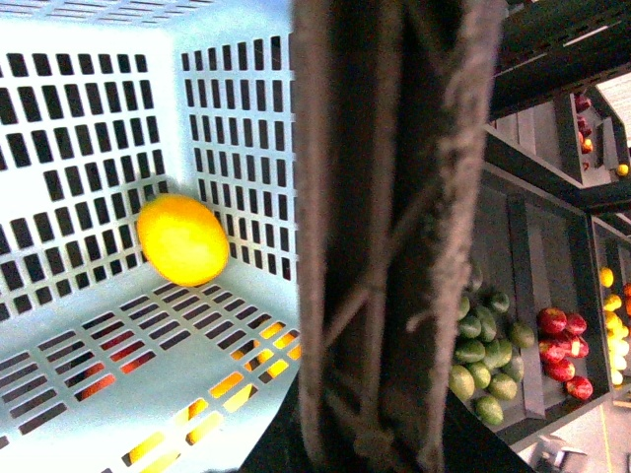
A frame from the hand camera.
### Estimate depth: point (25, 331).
260mm

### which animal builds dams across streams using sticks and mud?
the beaver

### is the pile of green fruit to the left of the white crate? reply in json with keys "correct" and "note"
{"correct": false, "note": "the green fruit is to the right of the white crate"}

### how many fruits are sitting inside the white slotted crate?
just one

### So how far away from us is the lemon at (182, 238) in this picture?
284mm

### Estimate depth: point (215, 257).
299mm

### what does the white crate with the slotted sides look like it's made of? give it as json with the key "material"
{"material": "plastic"}

